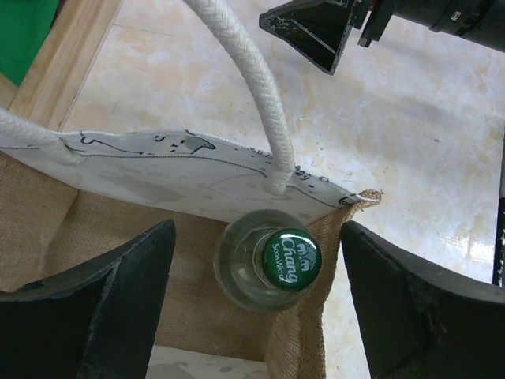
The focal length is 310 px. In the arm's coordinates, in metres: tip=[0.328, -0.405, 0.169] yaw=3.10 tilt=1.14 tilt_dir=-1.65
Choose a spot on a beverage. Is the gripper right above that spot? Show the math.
Beverage: at (290, 257)
Going straight down, the gripper lands at: (255, 235)
Offset right in the image ≈ 0.013 m
Offset up in the image ≈ -0.014 m
Image right, in the arm's axes = (cos(yaw), sin(yaw)) = (cos(3.10), sin(3.10)) = (-0.999, 0.042)
Image up, in the arm's axes = (-sin(yaw), cos(yaw)) = (-0.042, -0.999)
Move = offset right · image right + offset up · image up = 0.013 · (-0.999, 0.042) + (-0.014) · (-0.042, -0.999) = (-0.012, 0.015) m
New position = tip + move = (0.328, -0.405) + (-0.012, 0.015) = (0.316, -0.390) m
Distance to move = √((-0.012)² + 0.015²) = 0.019 m
Lined up (within 0.02 m)? 0.019 < 0.02, so yes
